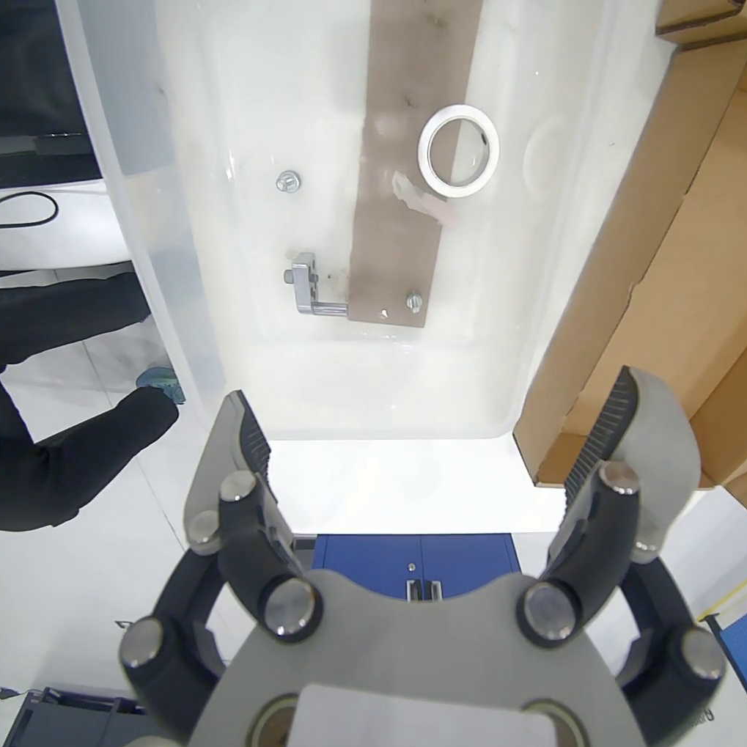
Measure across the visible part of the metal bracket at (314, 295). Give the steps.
True size ≈ 4.5 cm
Edges: (292, 262), (328, 316)
Size in the image = √((328 − 292)² + (316 − 262)²) = 65 px
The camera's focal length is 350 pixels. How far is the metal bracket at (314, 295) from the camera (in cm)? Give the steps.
Distance from the camera = focal length × true size ÷ size in the image = 350 × 4.5 ÷ 65 = 24.2 cm
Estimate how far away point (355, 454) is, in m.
0.367
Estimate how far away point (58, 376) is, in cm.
106.5
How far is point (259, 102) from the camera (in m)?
0.193
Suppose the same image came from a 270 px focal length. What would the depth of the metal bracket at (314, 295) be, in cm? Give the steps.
Distance from the camera = focal length × true size ÷ size in the image = 270 × 4.5 ÷ 65 = 18.7 cm
